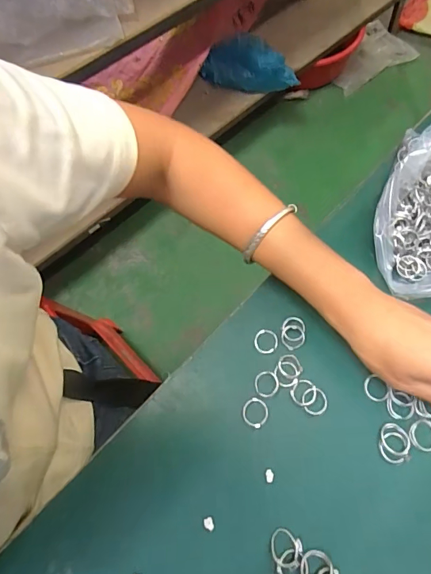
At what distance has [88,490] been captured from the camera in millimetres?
347

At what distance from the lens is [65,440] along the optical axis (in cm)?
43.7

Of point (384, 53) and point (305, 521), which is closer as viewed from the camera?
point (305, 521)

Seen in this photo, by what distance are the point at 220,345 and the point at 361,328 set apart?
128 millimetres

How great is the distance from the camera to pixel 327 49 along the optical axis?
1149mm

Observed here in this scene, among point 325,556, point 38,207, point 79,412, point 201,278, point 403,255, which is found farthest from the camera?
point 201,278

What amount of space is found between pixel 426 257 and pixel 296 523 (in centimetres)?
23.8

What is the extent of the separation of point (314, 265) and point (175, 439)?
0.18 meters

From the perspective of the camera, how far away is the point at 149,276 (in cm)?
128.0

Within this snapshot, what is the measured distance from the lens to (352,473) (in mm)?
330

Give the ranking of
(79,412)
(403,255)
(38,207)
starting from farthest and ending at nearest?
1. (79,412)
2. (403,255)
3. (38,207)

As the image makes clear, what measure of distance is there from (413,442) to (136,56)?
1.24m

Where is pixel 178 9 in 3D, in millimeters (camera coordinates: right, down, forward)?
(-70, -536, 714)

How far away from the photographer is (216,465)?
1.128 feet

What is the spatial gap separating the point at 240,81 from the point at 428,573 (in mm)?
1109

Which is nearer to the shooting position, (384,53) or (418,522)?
(418,522)

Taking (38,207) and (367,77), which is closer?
(38,207)

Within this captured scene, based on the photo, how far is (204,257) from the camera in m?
1.23

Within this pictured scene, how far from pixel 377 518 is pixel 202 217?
265 millimetres

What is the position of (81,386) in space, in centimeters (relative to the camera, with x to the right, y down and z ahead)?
(-13.2, 9.5, 44.5)

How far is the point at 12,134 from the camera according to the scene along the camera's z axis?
0.22m

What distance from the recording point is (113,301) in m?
1.18

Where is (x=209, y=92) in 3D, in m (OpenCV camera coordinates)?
(-0.016, -0.576, 1.116)
